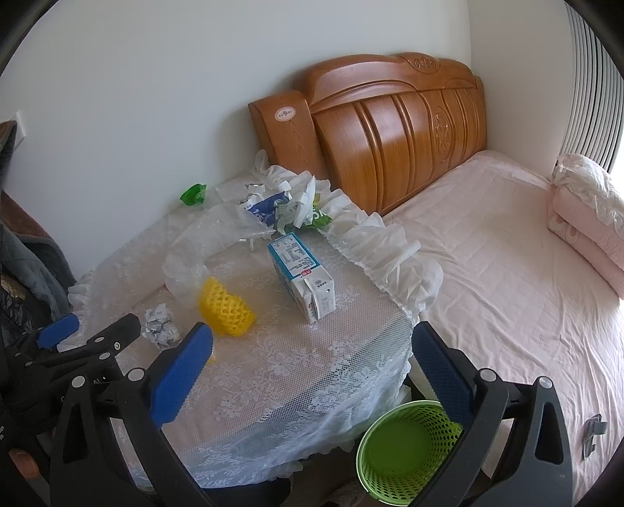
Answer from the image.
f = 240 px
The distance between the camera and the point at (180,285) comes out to 29.1cm.
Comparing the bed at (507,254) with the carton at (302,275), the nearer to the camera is the carton.
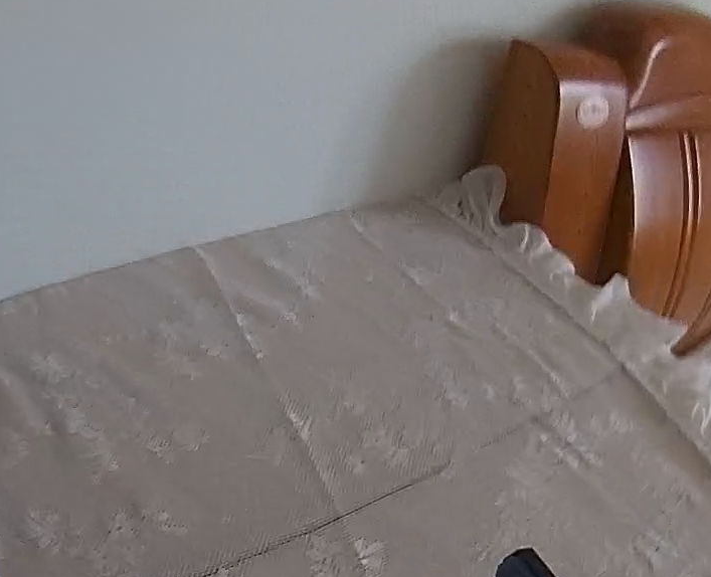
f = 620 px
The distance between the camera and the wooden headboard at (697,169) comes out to 75.3cm.
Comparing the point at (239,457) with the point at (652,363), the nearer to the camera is the point at (239,457).
